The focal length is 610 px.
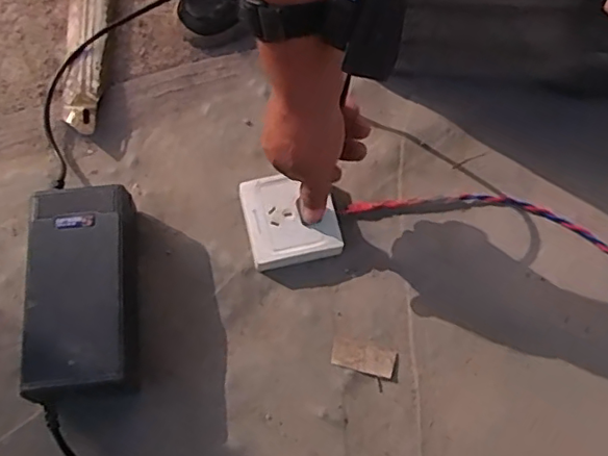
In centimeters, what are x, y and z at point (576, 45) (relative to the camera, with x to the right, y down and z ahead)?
(25.8, -17.3, 56.7)

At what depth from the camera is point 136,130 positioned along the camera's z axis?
630mm

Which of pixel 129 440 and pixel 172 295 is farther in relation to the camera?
pixel 172 295

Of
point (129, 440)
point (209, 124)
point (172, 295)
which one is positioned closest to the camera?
point (129, 440)

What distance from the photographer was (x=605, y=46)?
570 mm

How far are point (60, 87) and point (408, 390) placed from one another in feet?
1.518

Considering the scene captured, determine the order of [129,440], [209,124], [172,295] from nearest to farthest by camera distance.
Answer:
1. [129,440]
2. [172,295]
3. [209,124]

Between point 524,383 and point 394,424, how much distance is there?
126 mm

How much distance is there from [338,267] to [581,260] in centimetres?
24.0

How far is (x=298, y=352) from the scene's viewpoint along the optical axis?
0.555 meters

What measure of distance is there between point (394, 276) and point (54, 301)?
0.305 metres

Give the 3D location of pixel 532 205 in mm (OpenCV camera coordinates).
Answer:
(235, -23, 616)

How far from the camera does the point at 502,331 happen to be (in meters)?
0.567

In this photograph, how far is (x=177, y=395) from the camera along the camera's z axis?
0.537 meters

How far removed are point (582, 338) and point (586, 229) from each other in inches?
4.46

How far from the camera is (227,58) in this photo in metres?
0.661

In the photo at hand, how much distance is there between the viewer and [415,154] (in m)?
0.633

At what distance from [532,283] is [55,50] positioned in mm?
560

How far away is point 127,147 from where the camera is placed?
2.038 feet

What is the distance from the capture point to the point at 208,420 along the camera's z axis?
531 mm

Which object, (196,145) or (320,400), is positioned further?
(196,145)

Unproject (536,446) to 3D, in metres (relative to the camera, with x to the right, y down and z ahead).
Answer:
(0.206, 0.193, 0.531)

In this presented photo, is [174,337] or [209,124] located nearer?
[174,337]
